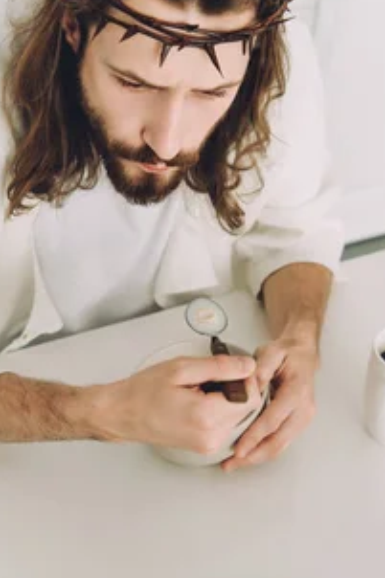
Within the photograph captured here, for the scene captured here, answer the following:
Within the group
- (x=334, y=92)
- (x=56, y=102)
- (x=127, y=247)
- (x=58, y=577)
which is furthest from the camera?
(x=334, y=92)

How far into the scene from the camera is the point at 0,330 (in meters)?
1.46

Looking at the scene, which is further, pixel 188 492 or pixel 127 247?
pixel 127 247

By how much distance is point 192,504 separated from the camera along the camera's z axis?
1.10m

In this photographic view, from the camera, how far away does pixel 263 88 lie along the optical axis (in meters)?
1.37

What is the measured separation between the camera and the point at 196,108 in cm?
122

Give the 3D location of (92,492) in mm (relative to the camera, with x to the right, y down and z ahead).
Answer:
(-101, 208, 1101)

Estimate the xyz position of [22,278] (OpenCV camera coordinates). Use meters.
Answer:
(-0.22, -0.01, 1.40)

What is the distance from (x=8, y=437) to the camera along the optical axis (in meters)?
1.11

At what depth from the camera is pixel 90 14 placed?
1.19 meters

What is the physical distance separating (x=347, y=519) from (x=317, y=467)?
71mm

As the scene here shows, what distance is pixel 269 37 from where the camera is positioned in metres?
1.31

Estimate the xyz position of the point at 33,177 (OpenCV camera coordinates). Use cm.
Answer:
(-18, -13, 124)

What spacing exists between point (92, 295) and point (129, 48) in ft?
1.40

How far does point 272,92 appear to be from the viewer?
141 cm

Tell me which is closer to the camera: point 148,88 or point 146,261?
point 148,88

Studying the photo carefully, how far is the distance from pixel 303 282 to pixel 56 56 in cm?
41

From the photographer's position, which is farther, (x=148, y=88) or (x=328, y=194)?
(x=328, y=194)

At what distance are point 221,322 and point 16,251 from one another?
0.29 metres

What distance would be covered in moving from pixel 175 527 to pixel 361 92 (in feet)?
5.55

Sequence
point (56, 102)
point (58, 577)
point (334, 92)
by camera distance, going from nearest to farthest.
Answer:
1. point (58, 577)
2. point (56, 102)
3. point (334, 92)

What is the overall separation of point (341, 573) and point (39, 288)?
21.2 inches

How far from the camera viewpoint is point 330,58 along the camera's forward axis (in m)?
2.45
